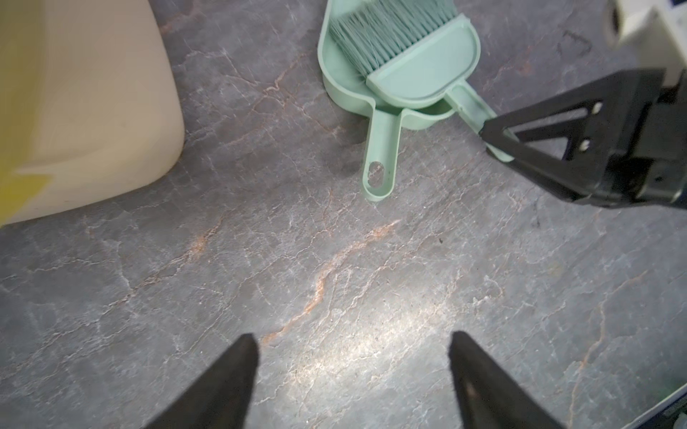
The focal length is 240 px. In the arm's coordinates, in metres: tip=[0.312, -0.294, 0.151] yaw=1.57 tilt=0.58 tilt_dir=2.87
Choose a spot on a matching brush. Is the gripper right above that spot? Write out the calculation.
Matching brush: at (419, 63)
Spot straight below the gripper: (320, 282)
Gap right in the picture ≈ 0.092 m
Gap up in the picture ≈ 0.195 m
Picture right, in the arm's axes = (cos(yaw), sin(yaw)) = (cos(1.57), sin(1.57)) = (0.001, 1.000)
Picture up, in the arm's axes = (-sin(yaw), cos(yaw)) = (-1.000, 0.001)
Move = gap right × picture right + gap up × picture up = 0.092 × (0.001, 1.000) + 0.195 × (-1.000, 0.001) = (-0.195, 0.092) m
New position = tip + move = (0.312, -0.294) + (-0.195, 0.092) = (0.117, -0.202) m
Length of the move = √((-0.195)² + 0.092²) = 0.216 m
Lined up (within 0.02 m)? 0.216 ≥ 0.02, so no
